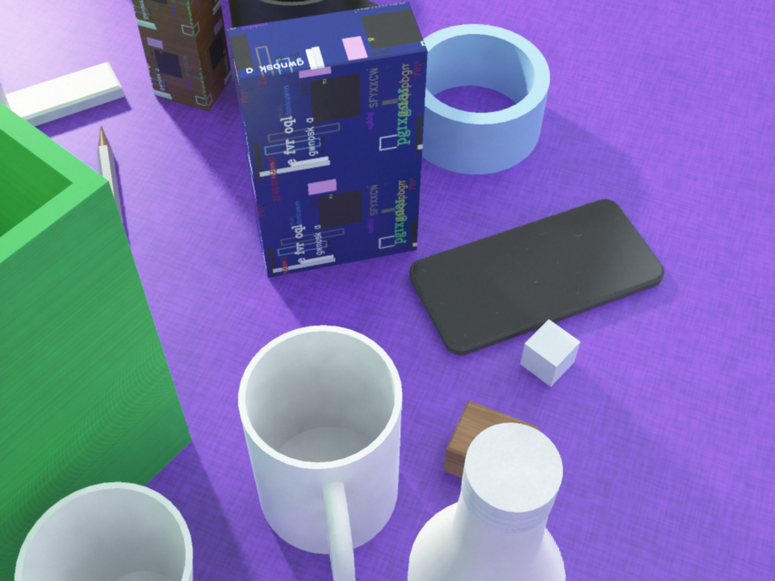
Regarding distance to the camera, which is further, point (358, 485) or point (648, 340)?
point (648, 340)

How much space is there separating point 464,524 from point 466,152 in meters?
0.379

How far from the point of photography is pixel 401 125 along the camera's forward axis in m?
0.556

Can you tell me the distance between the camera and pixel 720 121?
0.722 m

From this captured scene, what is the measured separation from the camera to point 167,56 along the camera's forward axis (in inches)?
27.20

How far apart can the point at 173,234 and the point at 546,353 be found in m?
0.251

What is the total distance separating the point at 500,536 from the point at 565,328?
31.0 cm

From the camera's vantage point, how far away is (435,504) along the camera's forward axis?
55.3 cm

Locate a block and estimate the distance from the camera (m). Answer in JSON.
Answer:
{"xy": [550, 353], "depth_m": 0.583}

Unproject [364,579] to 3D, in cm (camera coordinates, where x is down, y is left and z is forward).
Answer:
(15.0, 1.2, 52.9)

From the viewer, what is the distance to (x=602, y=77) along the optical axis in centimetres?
74.6

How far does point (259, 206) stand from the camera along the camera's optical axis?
1.909ft

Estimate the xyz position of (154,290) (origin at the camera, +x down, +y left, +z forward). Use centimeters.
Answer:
(0.0, 14.4, 63.2)

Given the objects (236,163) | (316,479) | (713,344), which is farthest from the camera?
(236,163)

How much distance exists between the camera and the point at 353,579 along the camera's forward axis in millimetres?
474

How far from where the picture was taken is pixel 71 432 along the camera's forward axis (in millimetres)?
470

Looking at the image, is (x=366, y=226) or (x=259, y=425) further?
(x=366, y=226)

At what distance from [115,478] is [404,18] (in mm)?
281
